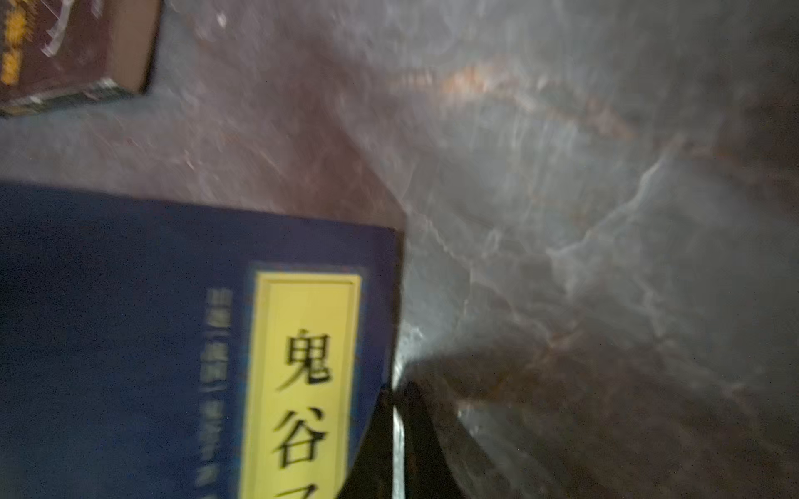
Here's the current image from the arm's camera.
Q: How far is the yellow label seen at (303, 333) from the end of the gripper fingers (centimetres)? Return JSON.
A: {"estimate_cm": 4.2}
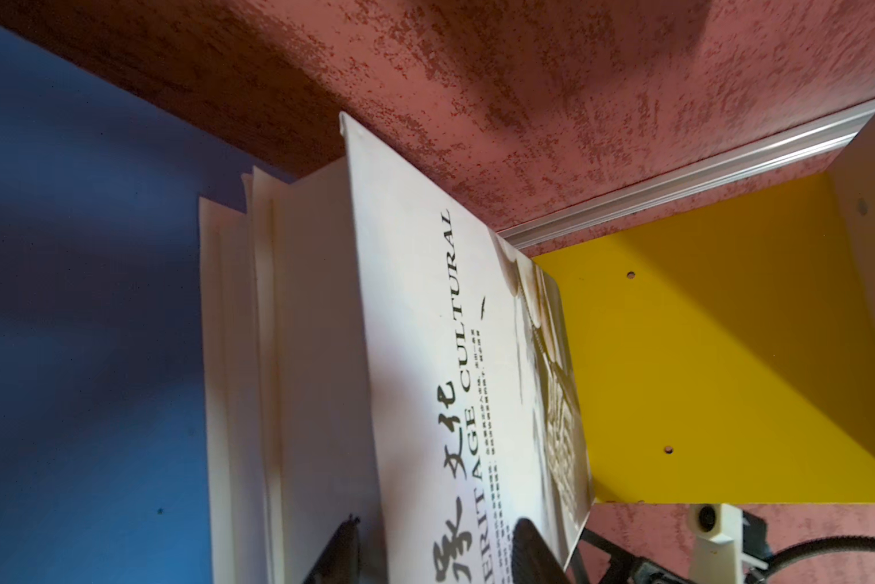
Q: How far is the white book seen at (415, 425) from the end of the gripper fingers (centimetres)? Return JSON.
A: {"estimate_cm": 2.7}
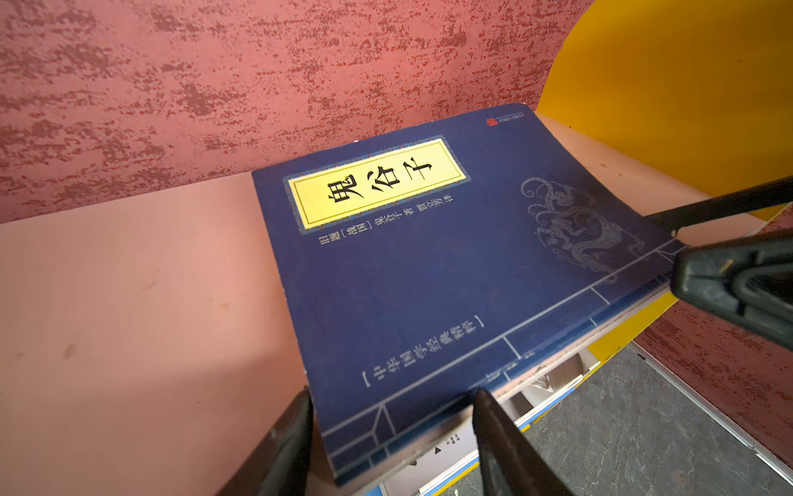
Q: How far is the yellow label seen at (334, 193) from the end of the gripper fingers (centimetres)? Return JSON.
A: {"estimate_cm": 9.2}
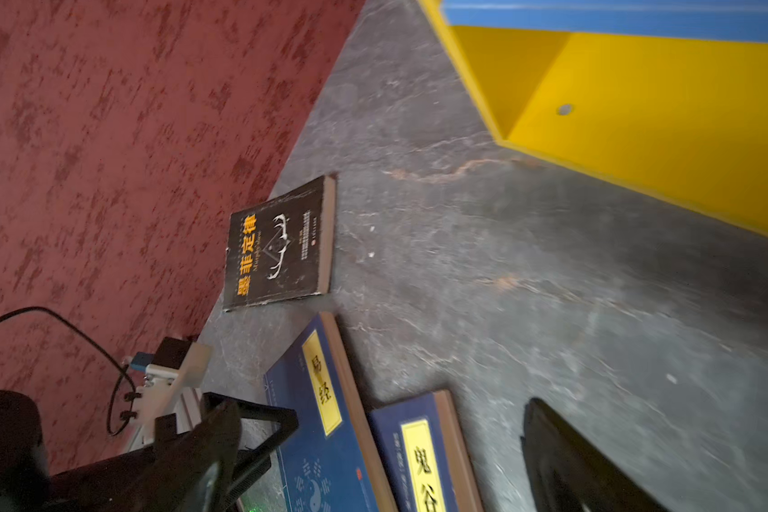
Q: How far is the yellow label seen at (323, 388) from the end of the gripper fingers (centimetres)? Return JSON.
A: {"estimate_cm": 22.9}
